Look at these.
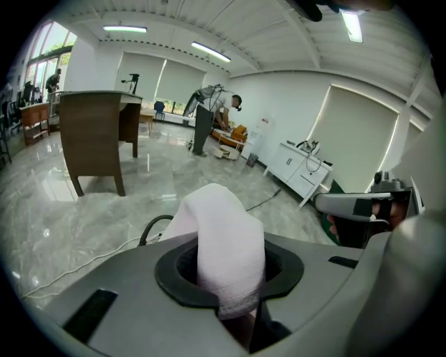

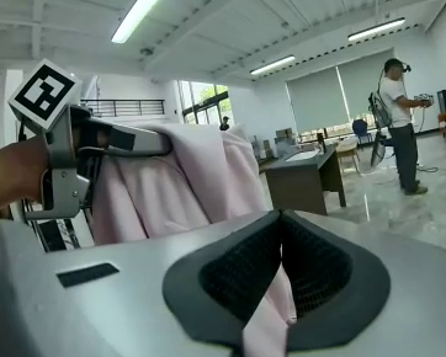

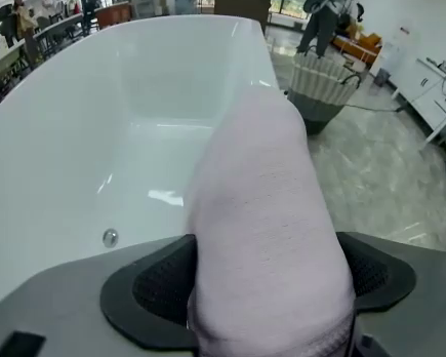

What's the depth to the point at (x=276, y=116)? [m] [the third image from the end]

2.36

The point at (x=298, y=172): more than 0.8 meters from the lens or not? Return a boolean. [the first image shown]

true

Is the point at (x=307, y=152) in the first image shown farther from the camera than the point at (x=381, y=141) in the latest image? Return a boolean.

true

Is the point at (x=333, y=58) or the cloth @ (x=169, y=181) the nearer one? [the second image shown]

cloth @ (x=169, y=181)

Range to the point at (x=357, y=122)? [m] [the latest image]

0.94

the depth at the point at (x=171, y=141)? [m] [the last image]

0.71

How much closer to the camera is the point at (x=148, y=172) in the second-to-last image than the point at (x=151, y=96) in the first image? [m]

2.70

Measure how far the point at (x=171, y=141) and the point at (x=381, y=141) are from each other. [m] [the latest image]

1.53

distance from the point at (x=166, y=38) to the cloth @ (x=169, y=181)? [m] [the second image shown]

3.27

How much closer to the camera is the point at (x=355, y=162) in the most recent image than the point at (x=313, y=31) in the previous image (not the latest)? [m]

1.71

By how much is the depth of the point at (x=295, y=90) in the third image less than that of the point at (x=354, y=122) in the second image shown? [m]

3.02

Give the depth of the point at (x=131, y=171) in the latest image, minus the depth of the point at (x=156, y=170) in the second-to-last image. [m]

0.41

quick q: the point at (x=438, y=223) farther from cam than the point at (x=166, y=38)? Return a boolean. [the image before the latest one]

false

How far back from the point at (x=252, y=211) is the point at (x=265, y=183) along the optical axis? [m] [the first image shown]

0.77

